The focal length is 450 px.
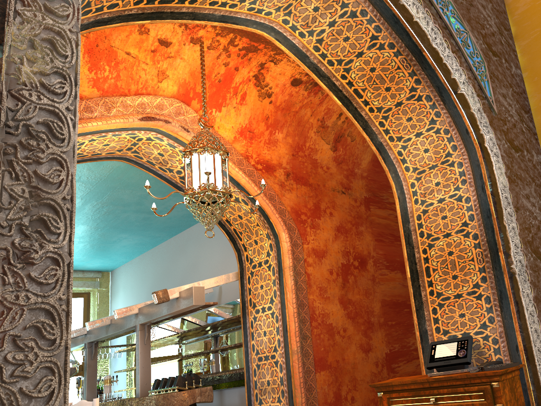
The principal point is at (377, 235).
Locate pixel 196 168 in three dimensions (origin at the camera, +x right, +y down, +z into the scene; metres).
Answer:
(-1.85, -0.67, 4.53)

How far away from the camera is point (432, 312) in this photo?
187 inches

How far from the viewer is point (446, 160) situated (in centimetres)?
480

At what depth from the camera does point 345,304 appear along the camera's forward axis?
7.10m

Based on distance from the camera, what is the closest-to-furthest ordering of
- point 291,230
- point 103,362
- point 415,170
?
point 415,170, point 291,230, point 103,362

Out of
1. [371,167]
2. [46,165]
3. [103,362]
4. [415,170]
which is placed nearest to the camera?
[46,165]

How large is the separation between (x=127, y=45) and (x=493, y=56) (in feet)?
14.2

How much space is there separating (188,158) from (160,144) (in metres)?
1.57

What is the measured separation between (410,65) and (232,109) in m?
2.87

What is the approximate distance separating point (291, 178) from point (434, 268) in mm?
3138

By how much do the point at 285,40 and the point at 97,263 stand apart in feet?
30.1

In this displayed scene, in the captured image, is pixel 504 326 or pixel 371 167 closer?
pixel 504 326

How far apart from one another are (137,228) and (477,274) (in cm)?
739

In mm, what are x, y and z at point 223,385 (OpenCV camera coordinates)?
(-2709, 2648, 7956)

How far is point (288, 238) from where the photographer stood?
6.44 metres

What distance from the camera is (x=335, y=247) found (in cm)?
728

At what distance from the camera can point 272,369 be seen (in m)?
6.32

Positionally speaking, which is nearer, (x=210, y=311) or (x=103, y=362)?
(x=210, y=311)

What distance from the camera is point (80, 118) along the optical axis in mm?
4744

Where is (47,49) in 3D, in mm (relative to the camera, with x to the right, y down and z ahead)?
(-1152, -640, 1550)

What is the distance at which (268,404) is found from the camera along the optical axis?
20.7 feet

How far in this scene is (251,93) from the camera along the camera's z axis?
6164 millimetres

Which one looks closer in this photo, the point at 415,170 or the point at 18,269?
the point at 18,269
